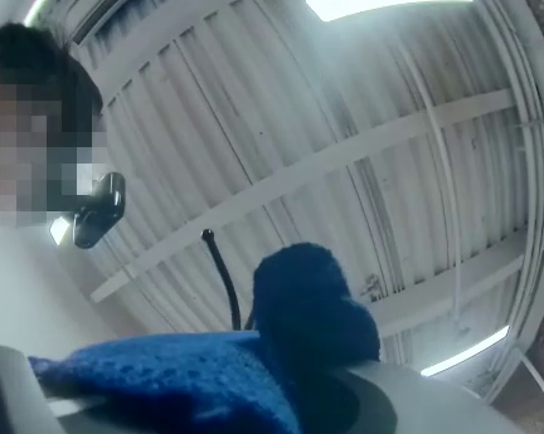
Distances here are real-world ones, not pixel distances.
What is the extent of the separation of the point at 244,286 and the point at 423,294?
73.26 inches

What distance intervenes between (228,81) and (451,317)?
3571mm

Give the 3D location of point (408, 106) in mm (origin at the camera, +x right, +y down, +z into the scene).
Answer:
(1062, -931, 1239)

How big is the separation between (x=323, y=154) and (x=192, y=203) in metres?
1.213

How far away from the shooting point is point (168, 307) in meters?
2.178

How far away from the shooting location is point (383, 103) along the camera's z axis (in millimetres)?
1274

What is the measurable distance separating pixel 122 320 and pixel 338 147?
141.37 inches

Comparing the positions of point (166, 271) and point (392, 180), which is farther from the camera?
point (166, 271)

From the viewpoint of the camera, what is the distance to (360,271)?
168.2 centimetres

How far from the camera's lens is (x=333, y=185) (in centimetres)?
151.2

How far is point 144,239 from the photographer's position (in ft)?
6.293

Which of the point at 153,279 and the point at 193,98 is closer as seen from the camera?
the point at 193,98

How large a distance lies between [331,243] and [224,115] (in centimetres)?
141.3

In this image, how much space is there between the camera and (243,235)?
5.715 ft

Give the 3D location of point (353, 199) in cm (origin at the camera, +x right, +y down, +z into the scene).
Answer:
(67.3, -16.0, 151.8)

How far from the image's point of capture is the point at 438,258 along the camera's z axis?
1.526 meters

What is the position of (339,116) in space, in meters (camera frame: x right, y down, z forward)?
(0.500, -0.785, 1.358)

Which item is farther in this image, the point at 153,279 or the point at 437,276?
the point at 153,279

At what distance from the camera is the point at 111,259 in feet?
6.842

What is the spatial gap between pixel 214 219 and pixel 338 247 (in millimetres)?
1090

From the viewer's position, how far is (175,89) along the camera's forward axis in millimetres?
1444
